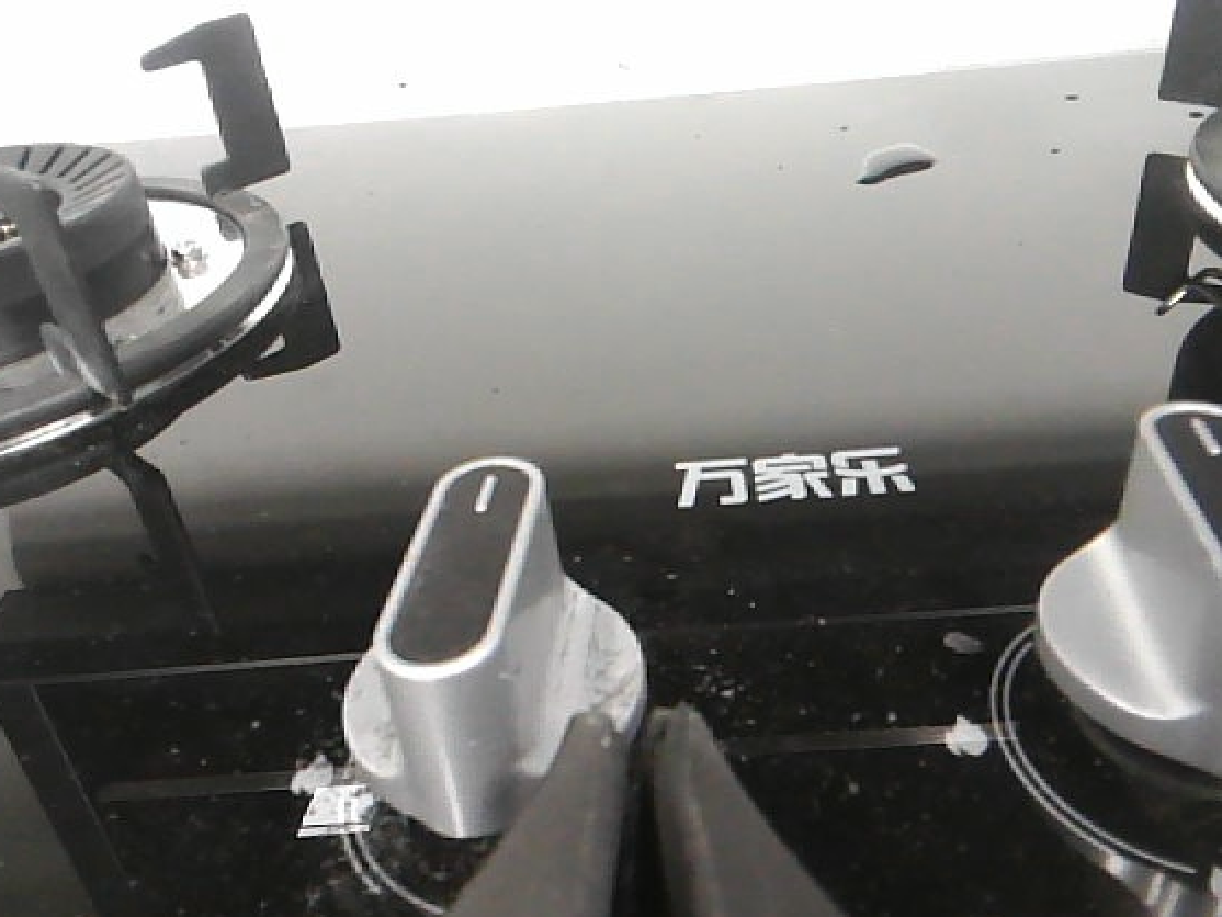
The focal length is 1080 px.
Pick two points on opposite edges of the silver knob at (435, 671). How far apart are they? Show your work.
Physical size: about 4.0 cm
Opposite edges: (343, 724), (582, 590)
Size in the image = sqrt((582 - 343)^2 + (724 - 590)^2) = 274 px
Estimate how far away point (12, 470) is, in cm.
24.9
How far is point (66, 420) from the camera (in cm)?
25.7
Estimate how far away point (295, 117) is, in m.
0.53
